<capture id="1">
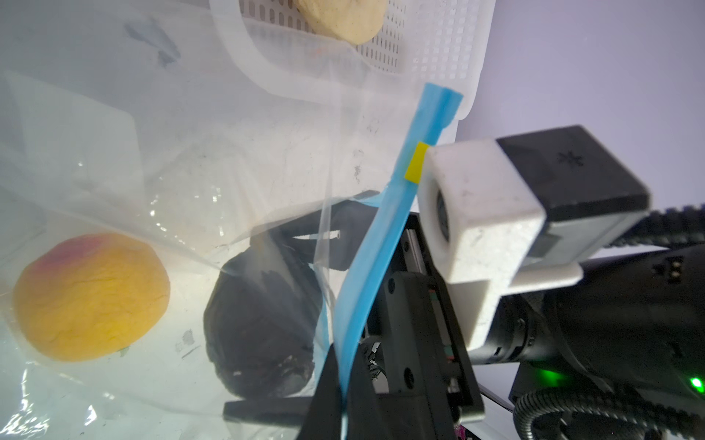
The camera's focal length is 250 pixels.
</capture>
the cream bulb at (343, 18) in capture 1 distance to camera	22 cm
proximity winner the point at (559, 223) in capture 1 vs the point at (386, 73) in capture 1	The point at (559, 223) in capture 1
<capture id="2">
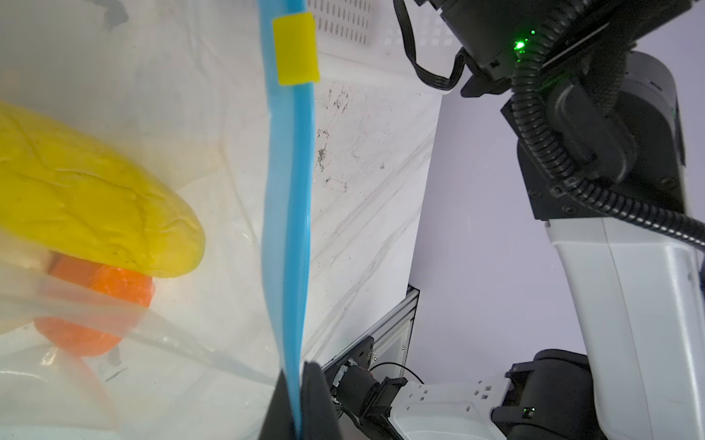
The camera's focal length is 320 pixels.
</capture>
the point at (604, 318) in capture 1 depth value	11 cm
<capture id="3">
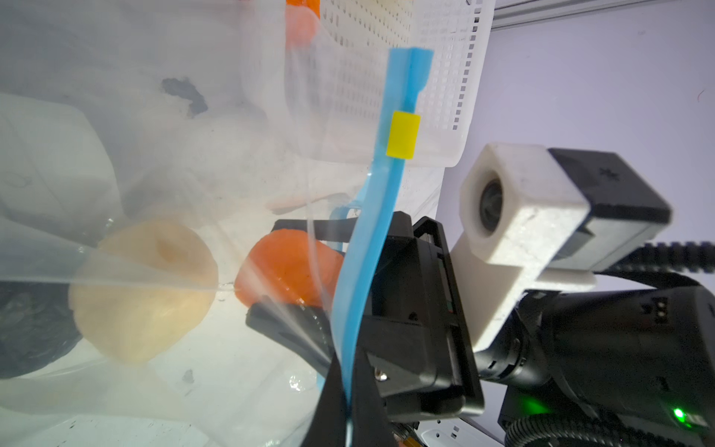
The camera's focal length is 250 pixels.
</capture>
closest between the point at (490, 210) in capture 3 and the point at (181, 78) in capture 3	The point at (490, 210) in capture 3
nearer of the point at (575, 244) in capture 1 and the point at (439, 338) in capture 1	The point at (575, 244) in capture 1
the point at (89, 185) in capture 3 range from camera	16 cm
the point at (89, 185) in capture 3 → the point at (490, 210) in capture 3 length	23 cm
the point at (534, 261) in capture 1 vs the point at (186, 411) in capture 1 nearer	The point at (534, 261) in capture 1
